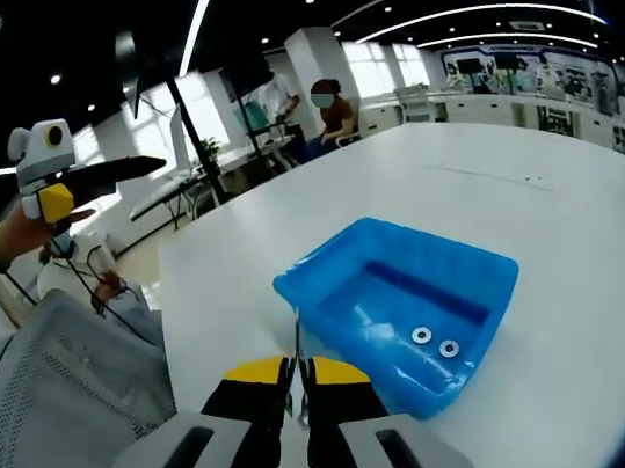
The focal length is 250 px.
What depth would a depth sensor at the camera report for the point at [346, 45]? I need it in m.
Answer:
~4.0 metres
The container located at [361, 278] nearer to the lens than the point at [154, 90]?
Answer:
Yes
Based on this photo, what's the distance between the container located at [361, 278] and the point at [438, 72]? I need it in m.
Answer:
~7.7 metres
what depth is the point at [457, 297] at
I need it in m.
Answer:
~0.2 metres
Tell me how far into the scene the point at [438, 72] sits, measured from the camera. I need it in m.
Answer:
~5.2 metres
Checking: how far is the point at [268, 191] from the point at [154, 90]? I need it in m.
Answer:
~4.1 metres
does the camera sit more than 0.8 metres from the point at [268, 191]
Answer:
No
